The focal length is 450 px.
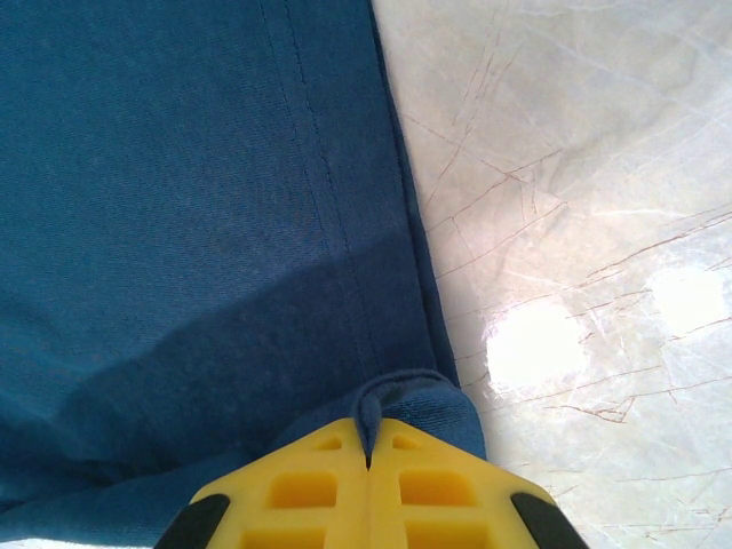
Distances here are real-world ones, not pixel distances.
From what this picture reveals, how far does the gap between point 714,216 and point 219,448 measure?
0.18m

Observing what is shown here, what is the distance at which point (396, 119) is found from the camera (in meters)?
0.11

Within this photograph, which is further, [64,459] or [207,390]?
[64,459]

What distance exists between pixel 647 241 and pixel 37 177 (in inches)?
7.31

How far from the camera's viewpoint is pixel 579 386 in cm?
13.1

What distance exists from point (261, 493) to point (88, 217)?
0.13 m

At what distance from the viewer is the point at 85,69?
0.13m

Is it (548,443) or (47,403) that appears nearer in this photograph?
(548,443)

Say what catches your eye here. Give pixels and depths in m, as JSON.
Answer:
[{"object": "hemmed cloth", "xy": [172, 206], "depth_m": 0.142}]

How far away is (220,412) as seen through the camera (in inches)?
6.74

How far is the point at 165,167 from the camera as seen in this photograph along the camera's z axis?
0.14m

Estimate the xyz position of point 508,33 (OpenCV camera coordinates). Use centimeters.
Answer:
(3.3, -5.4, 10.0)

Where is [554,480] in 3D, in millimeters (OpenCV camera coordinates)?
(64, 68, 147)

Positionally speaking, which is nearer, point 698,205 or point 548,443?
point 698,205

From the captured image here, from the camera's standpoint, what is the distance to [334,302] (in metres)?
0.14

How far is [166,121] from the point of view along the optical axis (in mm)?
131

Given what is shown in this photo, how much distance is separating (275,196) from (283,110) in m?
0.02

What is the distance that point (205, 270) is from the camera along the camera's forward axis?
0.15 meters
